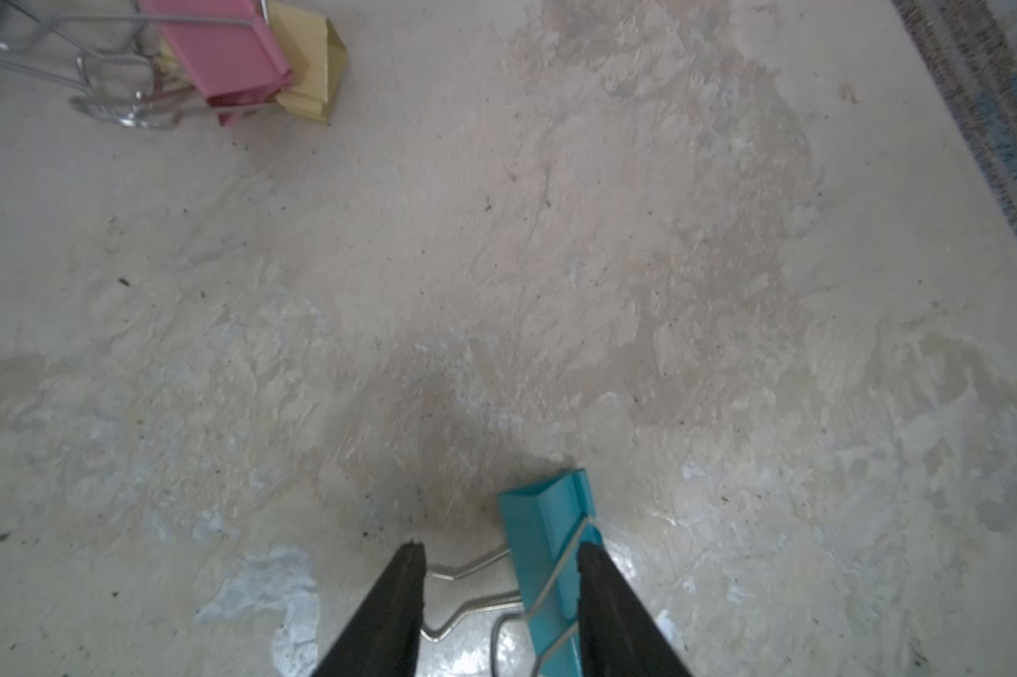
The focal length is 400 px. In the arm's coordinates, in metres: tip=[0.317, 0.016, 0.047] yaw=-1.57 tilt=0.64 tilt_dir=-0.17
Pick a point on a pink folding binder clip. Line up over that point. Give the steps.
Pink folding binder clip: pixel (235, 65)
Where the gripper would land: (490, 532)
Error right in the picture ≈ -0.074 m
Error up in the picture ≈ 0.122 m
Picture right, in the arm's axes = (cos(yaw), sin(yaw)) = (cos(-1.57), sin(-1.57)) = (0.001, -1.000)
Picture up, in the arm's axes = (-sin(yaw), cos(yaw)) = (1.000, 0.001)
Move = error right · picture right + error up · picture up = -0.074 · (0.001, -1.000) + 0.122 · (1.000, 0.001) = (0.122, 0.074) m
New position = tip + move = (0.317, 0.016) + (0.122, 0.074) = (0.439, 0.090) m
Length of the move = √(0.122² + 0.074²) = 0.143 m
Lined up to begin with (within 0.02 m)? 0.143 ≥ 0.02, so no
